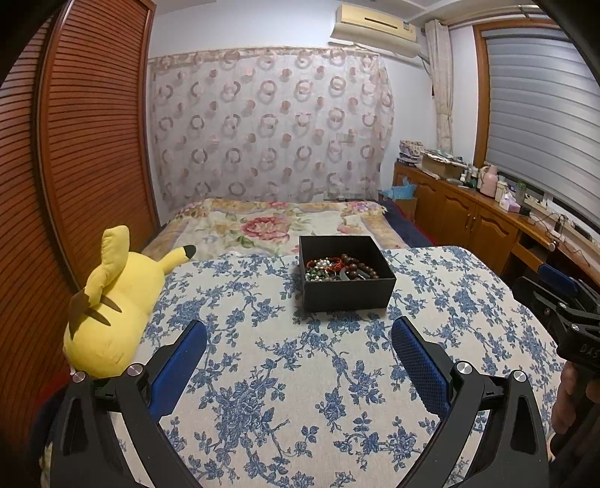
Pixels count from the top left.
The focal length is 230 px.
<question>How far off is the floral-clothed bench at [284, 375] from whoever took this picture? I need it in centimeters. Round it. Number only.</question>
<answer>23</answer>
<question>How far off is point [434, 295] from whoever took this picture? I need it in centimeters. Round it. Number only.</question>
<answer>35</answer>
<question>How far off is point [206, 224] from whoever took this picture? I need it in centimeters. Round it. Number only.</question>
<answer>116</answer>
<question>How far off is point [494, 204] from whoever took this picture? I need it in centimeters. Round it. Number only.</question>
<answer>112</answer>
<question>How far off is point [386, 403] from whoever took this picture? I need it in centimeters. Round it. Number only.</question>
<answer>20</answer>
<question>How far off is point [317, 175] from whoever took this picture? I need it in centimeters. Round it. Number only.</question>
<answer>212</answer>
